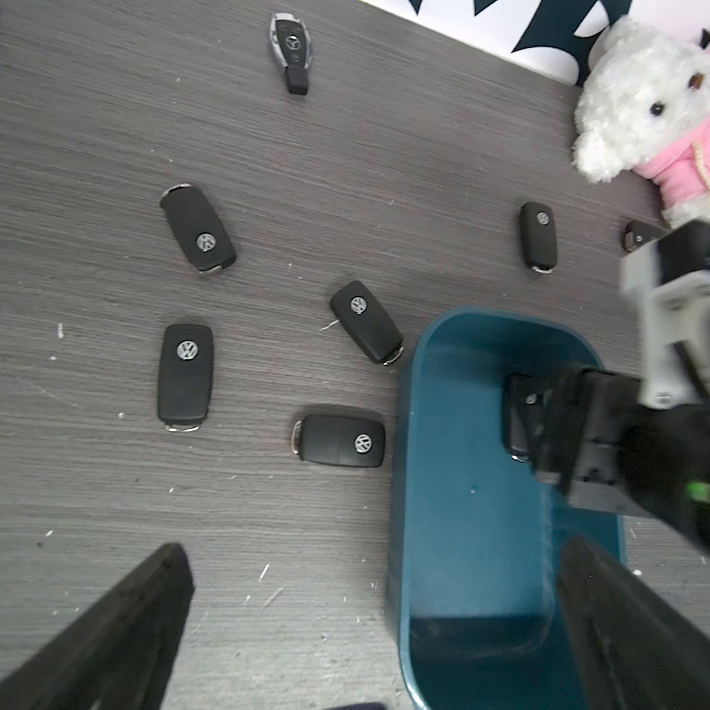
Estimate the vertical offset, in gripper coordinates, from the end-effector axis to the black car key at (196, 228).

up 25 millimetres

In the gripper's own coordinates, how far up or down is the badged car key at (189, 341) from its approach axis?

down 37 millimetres

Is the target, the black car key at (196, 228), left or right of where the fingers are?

left

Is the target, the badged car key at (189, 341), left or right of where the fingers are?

left

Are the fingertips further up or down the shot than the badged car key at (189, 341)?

down

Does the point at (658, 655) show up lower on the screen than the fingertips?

yes

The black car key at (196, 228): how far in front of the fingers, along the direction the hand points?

244 millimetres

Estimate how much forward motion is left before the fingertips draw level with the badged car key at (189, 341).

186 millimetres

